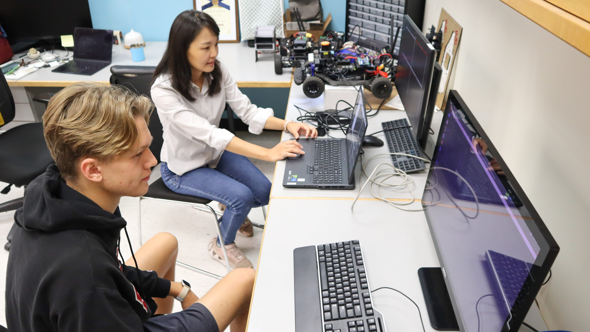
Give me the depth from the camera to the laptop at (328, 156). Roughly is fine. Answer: Roughly 6 feet
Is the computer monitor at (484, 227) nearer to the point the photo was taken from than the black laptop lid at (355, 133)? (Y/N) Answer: Y
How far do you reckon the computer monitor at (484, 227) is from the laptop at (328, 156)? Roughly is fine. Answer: Roughly 3 feet
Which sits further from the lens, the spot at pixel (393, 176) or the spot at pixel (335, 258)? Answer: The spot at pixel (393, 176)
